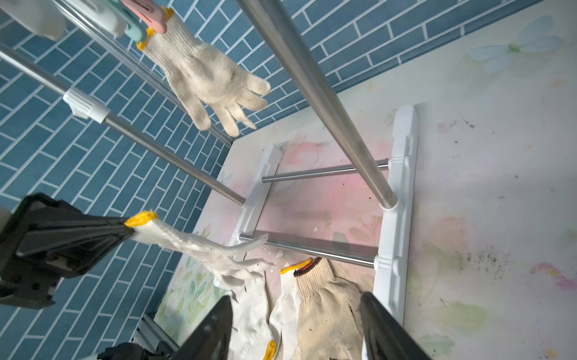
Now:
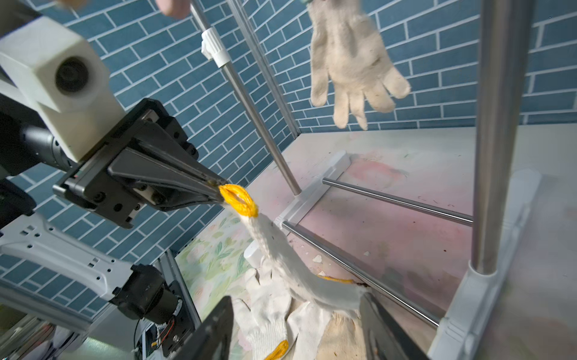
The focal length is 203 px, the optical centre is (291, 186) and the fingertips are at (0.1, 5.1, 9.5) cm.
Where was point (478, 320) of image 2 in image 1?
[399, 244]
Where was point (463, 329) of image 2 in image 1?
[389, 257]
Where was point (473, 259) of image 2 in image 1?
[378, 200]
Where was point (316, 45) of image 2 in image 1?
[174, 82]
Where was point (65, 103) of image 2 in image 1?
out of view
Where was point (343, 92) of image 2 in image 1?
[221, 108]
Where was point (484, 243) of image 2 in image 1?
[376, 185]
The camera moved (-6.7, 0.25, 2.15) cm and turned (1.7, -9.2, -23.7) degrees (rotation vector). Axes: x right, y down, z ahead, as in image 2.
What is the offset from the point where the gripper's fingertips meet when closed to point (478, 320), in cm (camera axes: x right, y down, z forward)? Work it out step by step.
In image 1: (399, 244)
Lens distortion: small
Without the rotation = (399, 244) rotated by (-1.7, 9.2, 23.7) degrees = (407, 306)
Parallax in x = 407 - 478 = -71 px
Pixels from centre = 407 - 291 = 116 px
Depth = (focal length * move right - pixels from centre * move ahead) / parallax = (203 * (-6.7) - 116 * 2.15) / (-71) = (-1360.1 - 249.4) / (-71) = -1609.5 / (-71) = 22.7 cm
Right of the camera ≈ 21.1 cm
Down from the camera ≈ 14.1 cm
From the fingertips = (right, down, depth) - fingertips = (21.1, 14.1, 22.7) - (0.1, 5.1, 9.5) = (21.0, 9.0, 13.2) cm
Is that point where the fingertips would close? no
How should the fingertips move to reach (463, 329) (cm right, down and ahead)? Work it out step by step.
In image 1: (389, 257)
Lens distortion: small
Without the rotation = (389, 257) rotated by (-1.7, 9.2, 23.7) degrees = (390, 314)
Parallax in x = 390 - 463 = -73 px
Pixels from centre = 390 - 291 = 99 px
Depth = (focal length * move right - pixels from centre * move ahead) / parallax = (203 * (-6.7) - 99 * 2.15) / (-73) = (-1360.1 - 212.85) / (-73) = -1572.95 / (-73) = 21.5 cm
Right of the camera ≈ 18.4 cm
Down from the camera ≈ 14.2 cm
From the fingertips = (right, down, depth) - fingertips = (18.4, 14.2, 21.5) - (0.1, 5.1, 9.5) = (18.3, 9.1, 12.0) cm
Is that point where the fingertips would close? no
